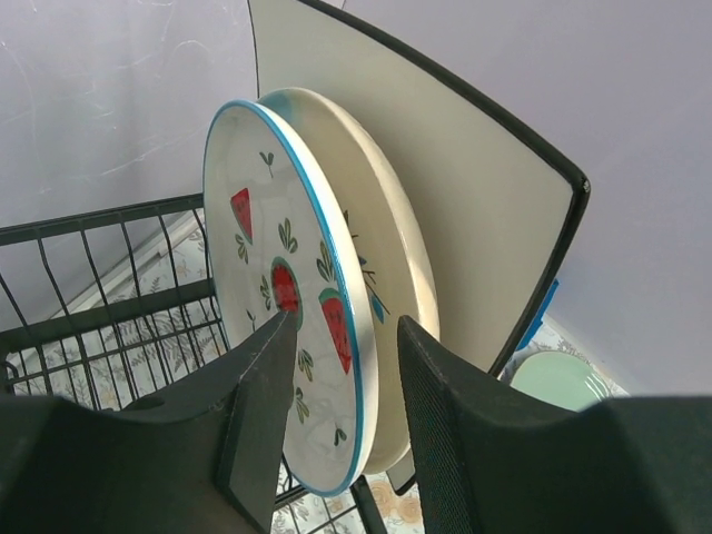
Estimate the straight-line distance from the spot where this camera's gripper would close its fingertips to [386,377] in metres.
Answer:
0.048

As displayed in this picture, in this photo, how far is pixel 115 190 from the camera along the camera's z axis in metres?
0.427

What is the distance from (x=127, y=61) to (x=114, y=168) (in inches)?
4.36

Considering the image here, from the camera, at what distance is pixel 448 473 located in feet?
0.222

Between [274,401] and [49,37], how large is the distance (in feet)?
0.938

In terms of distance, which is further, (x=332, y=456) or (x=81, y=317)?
(x=81, y=317)

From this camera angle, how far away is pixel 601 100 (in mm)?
465

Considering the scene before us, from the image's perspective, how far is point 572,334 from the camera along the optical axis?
0.694 m

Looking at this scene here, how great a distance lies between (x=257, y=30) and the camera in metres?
0.234

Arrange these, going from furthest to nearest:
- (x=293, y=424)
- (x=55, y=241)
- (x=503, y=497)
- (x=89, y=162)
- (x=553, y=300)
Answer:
1. (x=553, y=300)
2. (x=55, y=241)
3. (x=89, y=162)
4. (x=293, y=424)
5. (x=503, y=497)

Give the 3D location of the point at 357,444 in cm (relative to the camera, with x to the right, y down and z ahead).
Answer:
(0.4, 7.0, 17.5)

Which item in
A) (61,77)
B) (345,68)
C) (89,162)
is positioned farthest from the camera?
(89,162)

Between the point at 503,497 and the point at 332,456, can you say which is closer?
the point at 503,497

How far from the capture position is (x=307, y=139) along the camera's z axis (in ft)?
0.614

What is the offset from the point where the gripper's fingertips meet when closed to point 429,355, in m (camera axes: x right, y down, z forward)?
(0.021, 0.002, -0.047)

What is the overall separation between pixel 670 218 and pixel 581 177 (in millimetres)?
504

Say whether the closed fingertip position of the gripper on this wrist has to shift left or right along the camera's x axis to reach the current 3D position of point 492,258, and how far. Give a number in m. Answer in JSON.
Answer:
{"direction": "right", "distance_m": 0.051}

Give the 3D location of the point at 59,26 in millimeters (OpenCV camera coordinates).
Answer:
(-175, -149, 263)

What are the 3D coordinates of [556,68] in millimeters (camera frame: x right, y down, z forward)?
(228, -220, 469)

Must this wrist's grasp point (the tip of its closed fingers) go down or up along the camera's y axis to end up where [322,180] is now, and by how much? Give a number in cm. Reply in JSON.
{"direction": "up", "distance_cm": 5.1}

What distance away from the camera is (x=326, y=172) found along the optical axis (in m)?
0.180

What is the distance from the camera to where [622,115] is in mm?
462

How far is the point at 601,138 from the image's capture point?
49.0cm

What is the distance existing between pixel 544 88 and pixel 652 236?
0.225 m

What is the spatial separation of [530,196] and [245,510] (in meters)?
0.109

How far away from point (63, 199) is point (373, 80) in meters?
0.326

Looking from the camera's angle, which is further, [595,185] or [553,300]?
[553,300]
